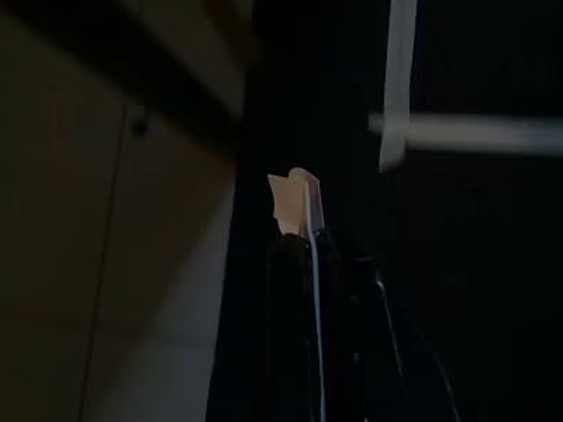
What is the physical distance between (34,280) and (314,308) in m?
0.852

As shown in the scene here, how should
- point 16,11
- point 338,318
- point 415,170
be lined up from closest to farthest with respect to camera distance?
point 338,318 → point 16,11 → point 415,170

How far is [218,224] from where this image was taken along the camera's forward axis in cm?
78.2

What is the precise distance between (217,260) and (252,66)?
272mm

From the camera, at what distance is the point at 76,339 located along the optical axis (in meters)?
0.822

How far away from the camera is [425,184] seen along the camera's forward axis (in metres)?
0.712

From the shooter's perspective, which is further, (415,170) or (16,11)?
(415,170)

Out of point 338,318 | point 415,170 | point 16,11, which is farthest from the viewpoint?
point 415,170

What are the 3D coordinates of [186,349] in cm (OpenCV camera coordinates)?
(-12.8, 18.5, 78.0)

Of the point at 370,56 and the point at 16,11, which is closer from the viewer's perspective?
the point at 16,11

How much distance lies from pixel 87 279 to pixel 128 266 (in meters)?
0.067

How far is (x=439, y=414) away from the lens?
0.225 feet

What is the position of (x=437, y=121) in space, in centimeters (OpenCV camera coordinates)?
(19.3, -11.2, 71.8)

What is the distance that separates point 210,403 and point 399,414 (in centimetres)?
74.0

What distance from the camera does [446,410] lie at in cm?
7.0

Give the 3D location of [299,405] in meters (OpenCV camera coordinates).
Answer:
(0.002, 0.023, 0.069)

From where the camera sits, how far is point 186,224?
0.794 meters

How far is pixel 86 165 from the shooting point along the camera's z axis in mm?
837

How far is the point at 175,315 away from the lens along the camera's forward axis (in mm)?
788

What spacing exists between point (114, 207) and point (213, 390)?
0.288 meters

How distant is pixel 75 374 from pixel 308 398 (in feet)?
2.725

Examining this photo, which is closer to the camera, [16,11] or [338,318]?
[338,318]

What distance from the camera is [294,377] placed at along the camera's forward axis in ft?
0.235
